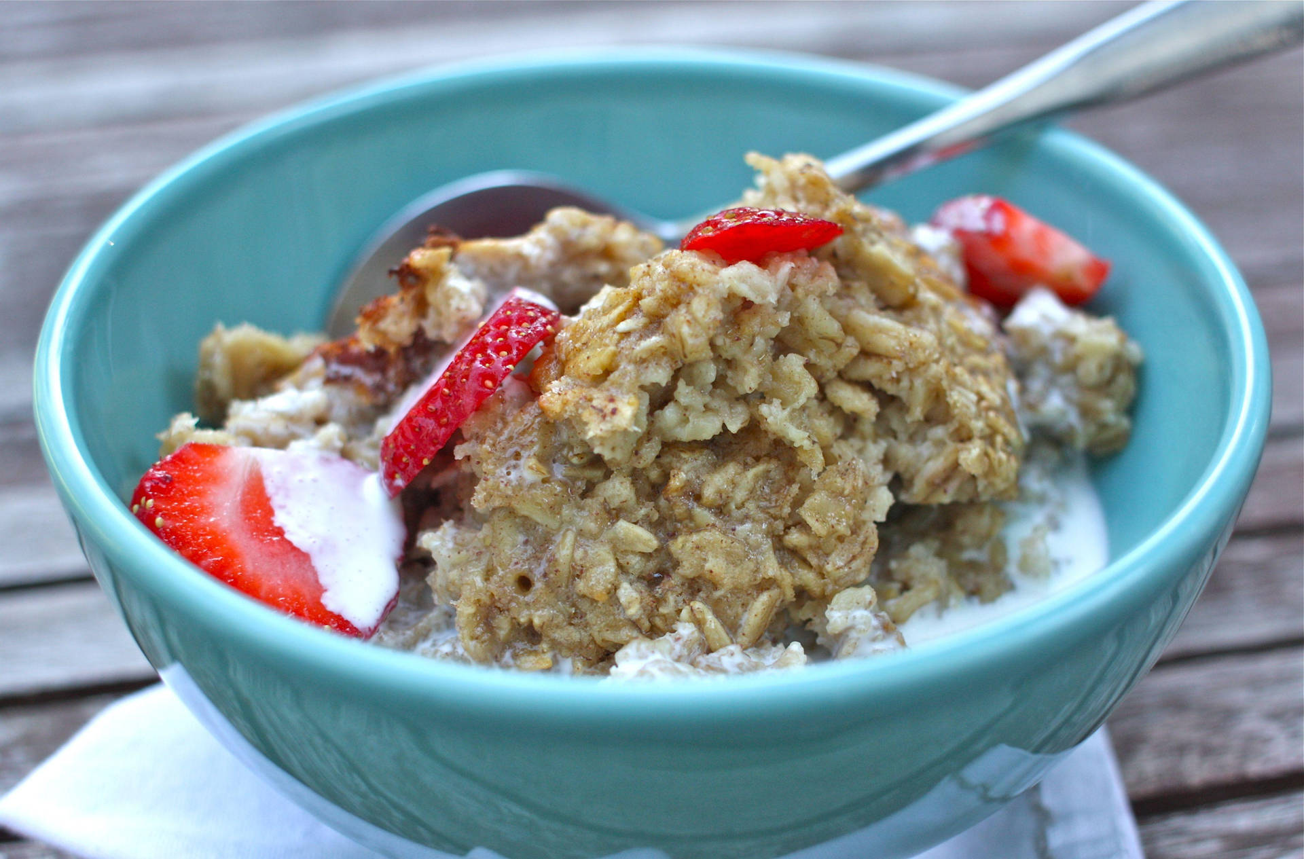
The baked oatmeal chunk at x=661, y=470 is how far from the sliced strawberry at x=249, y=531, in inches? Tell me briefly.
2.0 inches or so.
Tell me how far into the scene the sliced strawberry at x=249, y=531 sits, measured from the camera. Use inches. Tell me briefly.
About 7.8 inches.
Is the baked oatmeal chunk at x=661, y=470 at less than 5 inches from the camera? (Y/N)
N
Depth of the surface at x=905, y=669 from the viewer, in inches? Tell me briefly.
Its depth is about 6.2 inches.
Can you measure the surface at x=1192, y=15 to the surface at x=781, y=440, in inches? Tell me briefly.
Around 3.8 inches.
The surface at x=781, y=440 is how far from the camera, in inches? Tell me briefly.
The camera is 7.9 inches from the surface at x=781, y=440.
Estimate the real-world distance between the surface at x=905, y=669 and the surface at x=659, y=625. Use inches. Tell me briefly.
approx 1.6 inches
